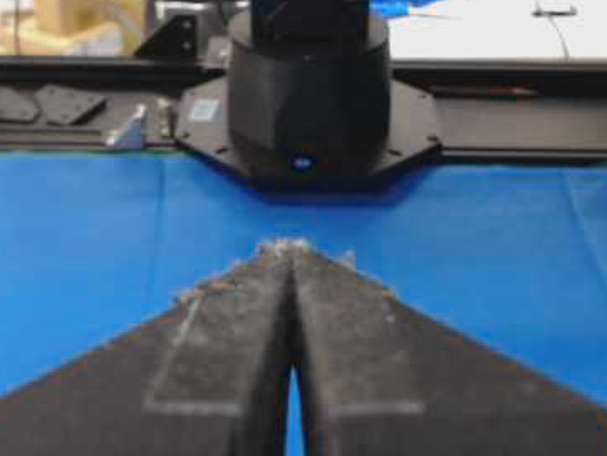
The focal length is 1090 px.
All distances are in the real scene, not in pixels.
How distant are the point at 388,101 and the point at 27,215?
27.1cm

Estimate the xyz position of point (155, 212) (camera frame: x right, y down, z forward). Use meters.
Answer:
(-0.101, -0.011, 0.740)

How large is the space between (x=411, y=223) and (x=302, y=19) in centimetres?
16.5

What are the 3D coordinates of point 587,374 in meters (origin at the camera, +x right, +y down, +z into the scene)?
(0.155, 0.080, 0.594)

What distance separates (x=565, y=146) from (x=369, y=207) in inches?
6.75

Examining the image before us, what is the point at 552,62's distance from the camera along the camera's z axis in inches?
37.56

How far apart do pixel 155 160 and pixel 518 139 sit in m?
0.284

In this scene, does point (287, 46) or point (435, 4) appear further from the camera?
point (435, 4)

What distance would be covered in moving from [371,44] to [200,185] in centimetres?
15.6

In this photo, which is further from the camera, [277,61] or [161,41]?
[161,41]

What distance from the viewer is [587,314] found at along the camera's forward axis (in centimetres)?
64.2

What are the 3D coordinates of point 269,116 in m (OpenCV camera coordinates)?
(-0.024, -0.079, 0.768)

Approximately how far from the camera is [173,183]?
77.2 centimetres

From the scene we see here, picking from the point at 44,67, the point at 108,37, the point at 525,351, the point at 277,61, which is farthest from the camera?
the point at 108,37

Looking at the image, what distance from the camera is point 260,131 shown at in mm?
777

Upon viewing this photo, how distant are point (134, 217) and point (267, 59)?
141 mm

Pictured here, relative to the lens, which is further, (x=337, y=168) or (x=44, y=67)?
(x=44, y=67)

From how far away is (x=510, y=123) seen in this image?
88.1 centimetres

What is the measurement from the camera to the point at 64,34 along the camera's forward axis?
2.896 meters

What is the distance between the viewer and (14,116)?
882mm

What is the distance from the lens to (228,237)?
0.713 meters

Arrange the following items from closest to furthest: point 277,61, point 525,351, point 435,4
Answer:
point 525,351
point 277,61
point 435,4

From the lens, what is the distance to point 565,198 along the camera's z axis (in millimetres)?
758
